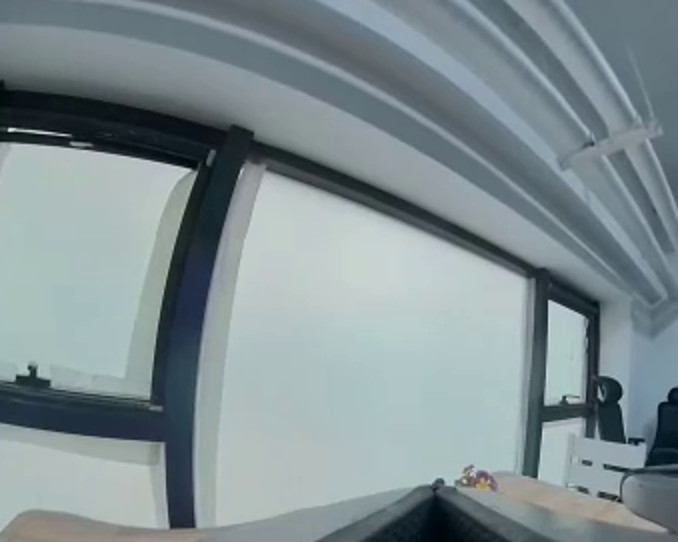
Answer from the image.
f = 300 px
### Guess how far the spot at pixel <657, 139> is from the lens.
174 cm

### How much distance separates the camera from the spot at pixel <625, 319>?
157 cm

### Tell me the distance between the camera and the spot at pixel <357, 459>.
96 cm

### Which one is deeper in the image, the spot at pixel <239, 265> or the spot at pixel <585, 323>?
the spot at pixel <585, 323>

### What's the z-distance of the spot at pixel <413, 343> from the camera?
116 cm

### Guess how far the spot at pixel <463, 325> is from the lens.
129 cm

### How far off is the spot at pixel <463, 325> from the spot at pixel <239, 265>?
96 cm

